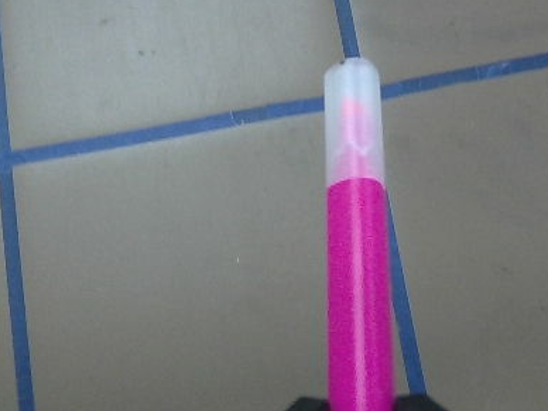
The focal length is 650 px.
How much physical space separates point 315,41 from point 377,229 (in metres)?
0.291

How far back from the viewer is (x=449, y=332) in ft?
1.296

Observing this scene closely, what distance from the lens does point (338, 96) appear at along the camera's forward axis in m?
0.182

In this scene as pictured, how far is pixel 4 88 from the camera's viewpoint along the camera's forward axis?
1.492ft

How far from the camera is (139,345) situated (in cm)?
41.9

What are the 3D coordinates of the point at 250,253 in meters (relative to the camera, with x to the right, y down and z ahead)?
(-0.015, 0.030, 0.417)

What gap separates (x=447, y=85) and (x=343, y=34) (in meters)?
0.076

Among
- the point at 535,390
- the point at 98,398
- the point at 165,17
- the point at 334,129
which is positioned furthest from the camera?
the point at 165,17

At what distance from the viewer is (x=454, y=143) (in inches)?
16.13

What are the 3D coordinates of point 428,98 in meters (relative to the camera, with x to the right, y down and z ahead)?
(0.100, -0.070, 0.416)

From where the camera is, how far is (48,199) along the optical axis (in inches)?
17.32

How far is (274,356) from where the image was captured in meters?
0.407

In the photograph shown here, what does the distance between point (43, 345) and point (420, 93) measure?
29.0 cm

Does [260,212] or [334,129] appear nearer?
[334,129]

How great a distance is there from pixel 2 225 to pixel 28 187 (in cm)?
3.0

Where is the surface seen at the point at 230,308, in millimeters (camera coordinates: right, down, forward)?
(-27, 65, 415)

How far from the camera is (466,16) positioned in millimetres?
420

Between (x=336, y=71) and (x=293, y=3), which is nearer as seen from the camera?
(x=336, y=71)

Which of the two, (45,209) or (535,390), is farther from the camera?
(45,209)

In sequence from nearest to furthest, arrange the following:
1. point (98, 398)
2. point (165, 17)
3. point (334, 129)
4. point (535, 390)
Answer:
point (334, 129) → point (535, 390) → point (98, 398) → point (165, 17)

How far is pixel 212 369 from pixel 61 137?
0.183 meters

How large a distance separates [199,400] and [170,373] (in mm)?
25

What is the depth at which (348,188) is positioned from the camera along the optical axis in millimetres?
168
